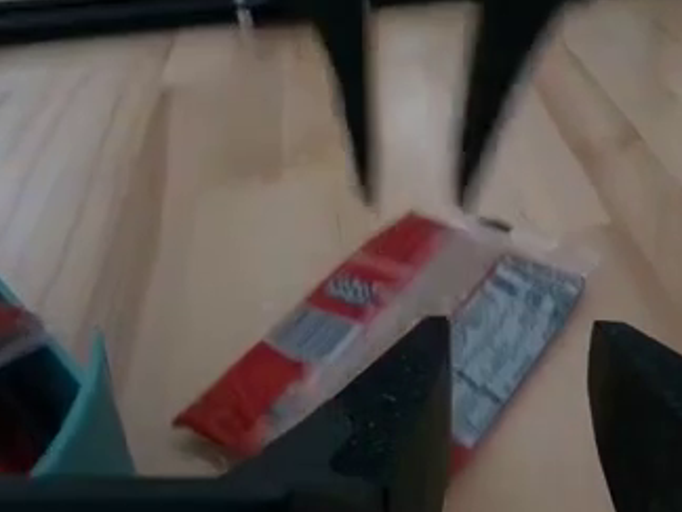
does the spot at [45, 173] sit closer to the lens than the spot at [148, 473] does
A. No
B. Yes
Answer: A
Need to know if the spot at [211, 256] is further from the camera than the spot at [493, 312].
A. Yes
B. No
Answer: A
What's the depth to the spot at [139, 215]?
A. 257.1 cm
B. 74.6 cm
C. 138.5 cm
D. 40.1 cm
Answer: D
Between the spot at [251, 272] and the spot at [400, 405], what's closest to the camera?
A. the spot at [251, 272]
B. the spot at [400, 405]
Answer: B
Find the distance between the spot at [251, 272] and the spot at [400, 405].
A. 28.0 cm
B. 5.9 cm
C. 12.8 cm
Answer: A
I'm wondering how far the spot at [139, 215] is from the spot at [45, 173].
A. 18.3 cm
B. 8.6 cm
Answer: B
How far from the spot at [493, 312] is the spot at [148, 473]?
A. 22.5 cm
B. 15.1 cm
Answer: B
